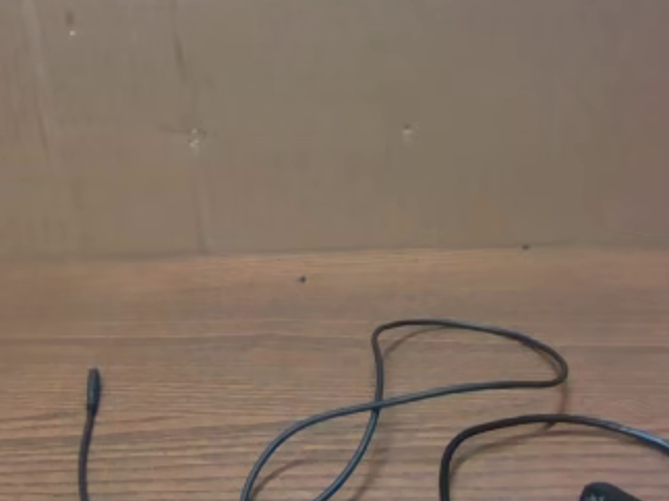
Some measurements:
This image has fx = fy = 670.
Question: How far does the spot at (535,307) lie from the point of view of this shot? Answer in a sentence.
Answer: The image puts the spot at (535,307) at a depth of 52.7 centimetres.

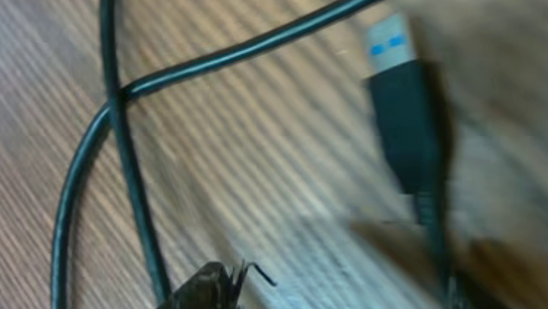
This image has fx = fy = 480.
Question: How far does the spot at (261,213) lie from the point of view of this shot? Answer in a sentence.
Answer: The image puts the spot at (261,213) at a depth of 13.6 centimetres.

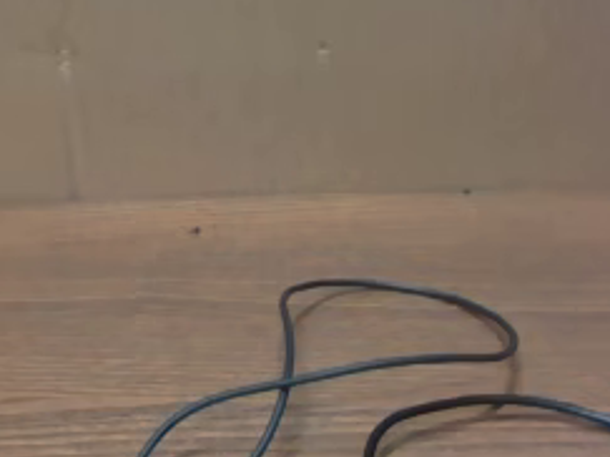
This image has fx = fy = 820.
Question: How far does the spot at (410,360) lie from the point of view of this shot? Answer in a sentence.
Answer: The image puts the spot at (410,360) at a depth of 44.4 centimetres.

